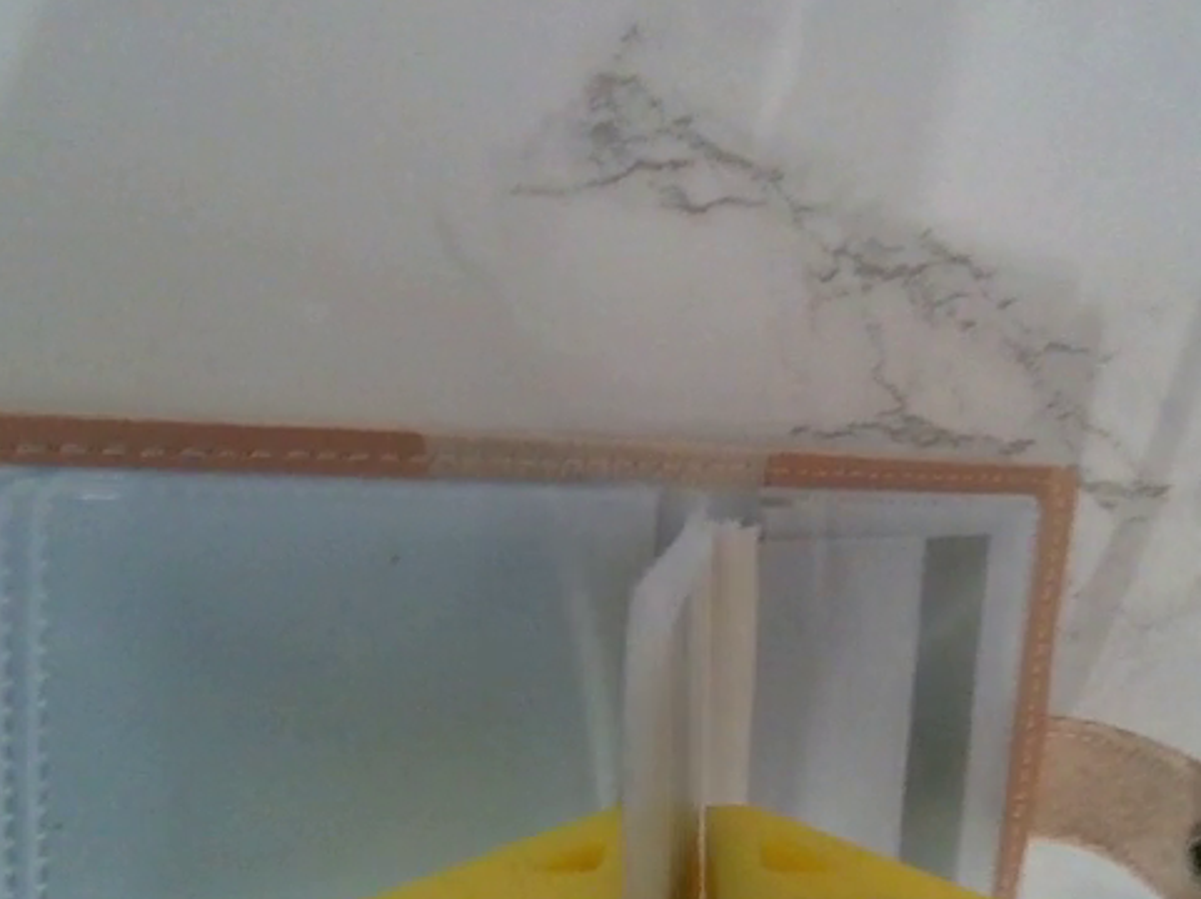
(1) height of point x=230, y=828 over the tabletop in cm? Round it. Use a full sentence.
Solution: Point x=230, y=828 is 0 cm above the tabletop.
